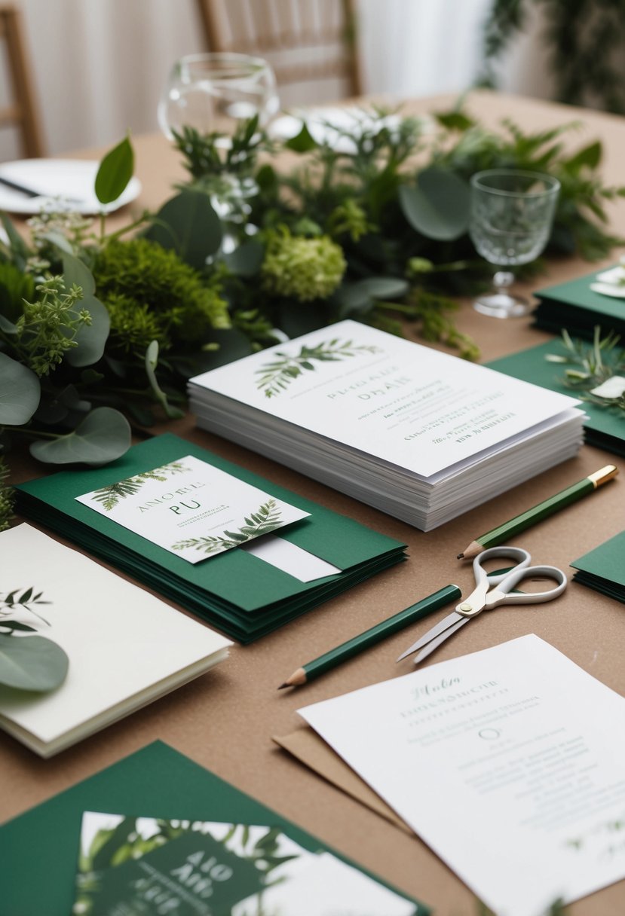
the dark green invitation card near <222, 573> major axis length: 0.190 metres
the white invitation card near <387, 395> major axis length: 0.214 metres
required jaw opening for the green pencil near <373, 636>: 0.007 metres
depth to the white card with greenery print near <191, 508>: 0.765 metres
